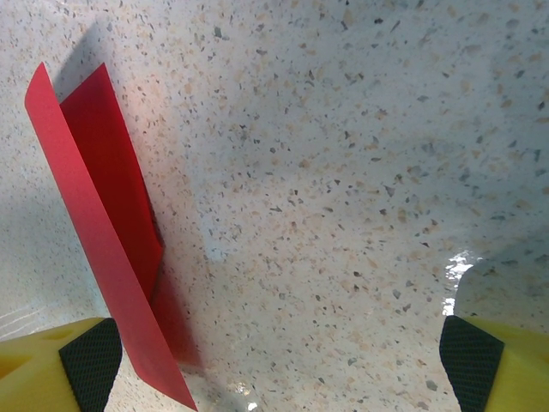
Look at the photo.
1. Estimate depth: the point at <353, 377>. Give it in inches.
It's 5.2 inches away.
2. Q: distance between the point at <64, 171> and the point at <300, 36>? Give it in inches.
Roughly 7.0 inches in a straight line.
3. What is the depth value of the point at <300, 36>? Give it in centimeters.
I'd say 10.4 centimeters.
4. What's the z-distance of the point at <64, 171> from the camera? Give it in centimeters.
I'd say 20.9 centimeters.
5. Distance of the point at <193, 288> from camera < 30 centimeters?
Yes
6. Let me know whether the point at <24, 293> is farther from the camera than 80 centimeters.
No
